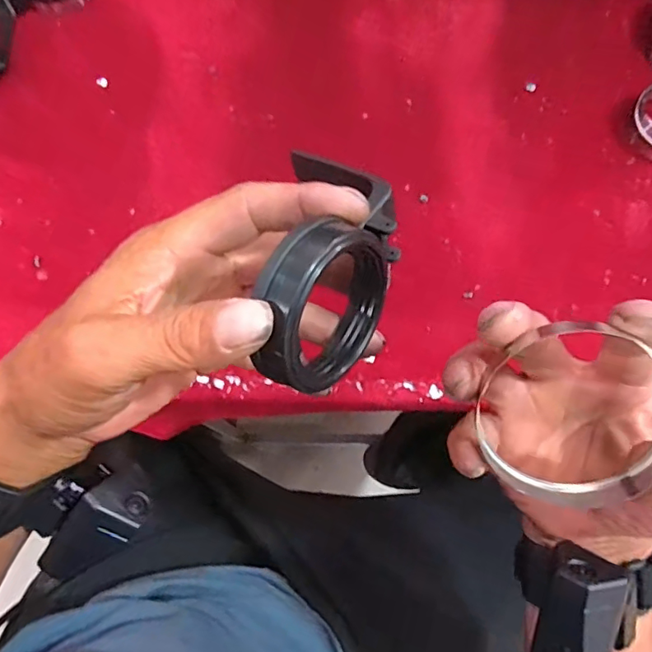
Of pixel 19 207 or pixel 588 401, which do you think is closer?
pixel 588 401

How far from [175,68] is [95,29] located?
3.70 inches

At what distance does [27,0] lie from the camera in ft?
1.650

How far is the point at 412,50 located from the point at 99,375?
0.460 meters

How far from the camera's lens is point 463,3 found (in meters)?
0.520

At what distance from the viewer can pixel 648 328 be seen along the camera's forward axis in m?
0.180

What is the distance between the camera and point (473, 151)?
0.482m

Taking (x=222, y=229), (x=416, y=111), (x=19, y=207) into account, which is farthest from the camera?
(x=416, y=111)

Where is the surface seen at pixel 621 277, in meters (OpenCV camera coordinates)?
(0.253, -0.041, 0.443)

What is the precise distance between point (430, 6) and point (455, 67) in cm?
7.4

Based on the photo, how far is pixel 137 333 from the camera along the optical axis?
17.6 centimetres

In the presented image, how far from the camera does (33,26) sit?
1.620 ft

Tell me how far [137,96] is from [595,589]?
1.673 ft

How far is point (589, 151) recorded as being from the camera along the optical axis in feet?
1.565

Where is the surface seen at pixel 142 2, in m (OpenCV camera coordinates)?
(-0.184, -0.324, 0.521)

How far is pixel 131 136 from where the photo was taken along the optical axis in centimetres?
46.6

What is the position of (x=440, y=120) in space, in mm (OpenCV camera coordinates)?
(108, -194, 490)

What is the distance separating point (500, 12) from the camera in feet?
1.701

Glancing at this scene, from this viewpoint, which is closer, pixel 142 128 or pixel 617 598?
pixel 617 598

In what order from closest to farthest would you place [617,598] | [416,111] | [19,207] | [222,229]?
[222,229], [617,598], [19,207], [416,111]

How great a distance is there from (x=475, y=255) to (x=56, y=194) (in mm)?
364

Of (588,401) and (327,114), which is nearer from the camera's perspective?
(588,401)

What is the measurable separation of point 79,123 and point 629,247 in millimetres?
499
